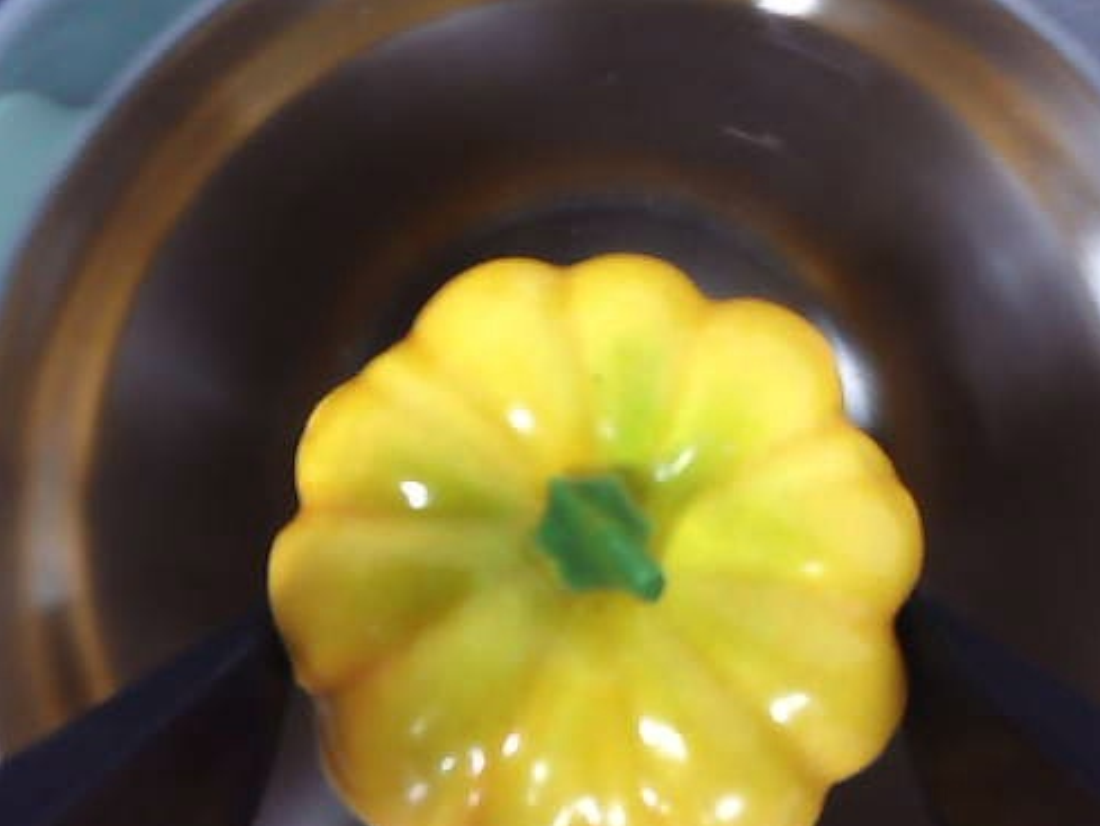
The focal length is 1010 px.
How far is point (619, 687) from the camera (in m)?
0.10
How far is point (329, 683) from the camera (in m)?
0.10
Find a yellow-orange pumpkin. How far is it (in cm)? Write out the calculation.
Location: (594, 572)
Endpoints: (270, 594), (918, 567)
Apparent size = √((918 − 270)² + (594 − 567)²) = 649 px
Physical size ≈ 6.7 cm
Depth = focal length × physical size / apparent size = 1010 × 6.7 / 649 = 10.4 cm
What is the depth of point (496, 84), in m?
0.15
